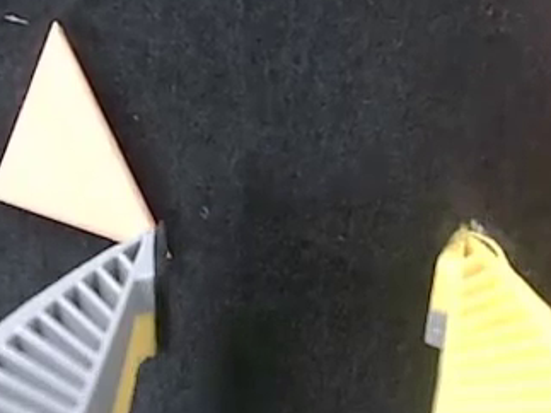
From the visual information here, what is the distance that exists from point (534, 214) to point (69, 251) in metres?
0.087

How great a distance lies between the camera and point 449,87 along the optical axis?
0.500 ft

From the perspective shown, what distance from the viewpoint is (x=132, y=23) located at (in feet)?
0.491

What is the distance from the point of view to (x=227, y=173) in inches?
5.81

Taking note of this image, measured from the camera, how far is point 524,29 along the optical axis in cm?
15.5

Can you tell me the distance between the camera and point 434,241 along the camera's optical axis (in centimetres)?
14.9

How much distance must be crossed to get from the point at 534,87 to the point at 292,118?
4.7 cm

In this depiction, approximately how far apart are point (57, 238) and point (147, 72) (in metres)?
0.036

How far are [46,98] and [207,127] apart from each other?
0.031 meters

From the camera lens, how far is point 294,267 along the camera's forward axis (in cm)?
14.6

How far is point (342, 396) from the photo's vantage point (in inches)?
5.68

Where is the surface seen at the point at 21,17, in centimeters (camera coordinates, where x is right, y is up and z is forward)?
(-5.0, 3.7, 14.8)

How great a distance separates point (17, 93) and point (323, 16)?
0.062 metres

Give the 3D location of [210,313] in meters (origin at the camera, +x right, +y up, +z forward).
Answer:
(-0.012, -0.020, 0.144)

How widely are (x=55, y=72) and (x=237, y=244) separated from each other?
0.047m

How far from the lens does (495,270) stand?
0.120 meters

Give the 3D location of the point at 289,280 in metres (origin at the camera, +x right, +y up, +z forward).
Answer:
(0.002, -0.014, 0.146)

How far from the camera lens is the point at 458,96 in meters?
0.152
